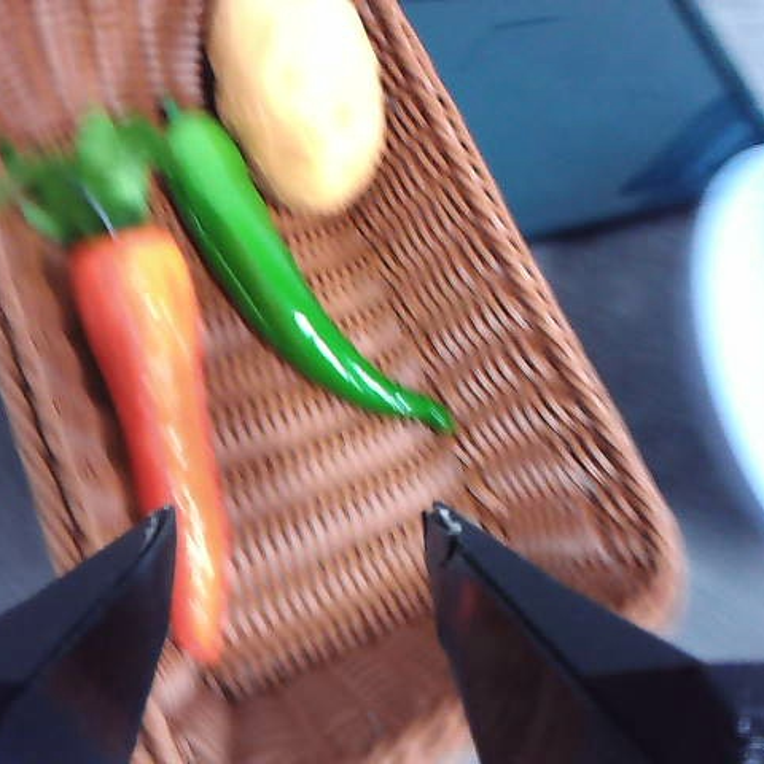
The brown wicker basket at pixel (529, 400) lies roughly 0.178 m from the fingertips.
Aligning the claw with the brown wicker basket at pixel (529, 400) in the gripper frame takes 0.086 m to the right and 0.033 m down.
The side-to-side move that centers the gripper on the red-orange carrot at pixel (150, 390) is 0.052 m to the left.
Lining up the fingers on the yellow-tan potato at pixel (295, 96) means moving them 0.004 m to the left and 0.077 m up.
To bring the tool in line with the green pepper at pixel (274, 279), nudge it left.
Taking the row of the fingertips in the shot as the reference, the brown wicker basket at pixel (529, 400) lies above it.
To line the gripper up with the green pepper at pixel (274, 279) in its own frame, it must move 0.012 m up.
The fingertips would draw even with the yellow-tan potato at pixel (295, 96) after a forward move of 0.186 m.
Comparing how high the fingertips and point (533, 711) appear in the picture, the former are higher.
